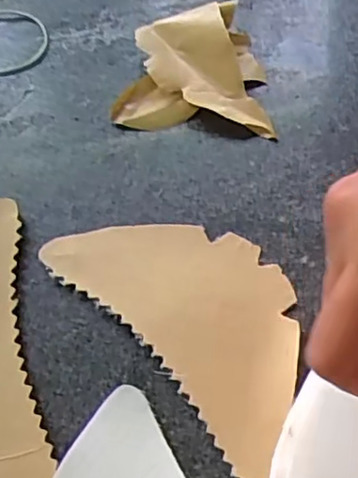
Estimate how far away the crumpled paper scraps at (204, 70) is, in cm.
35.2
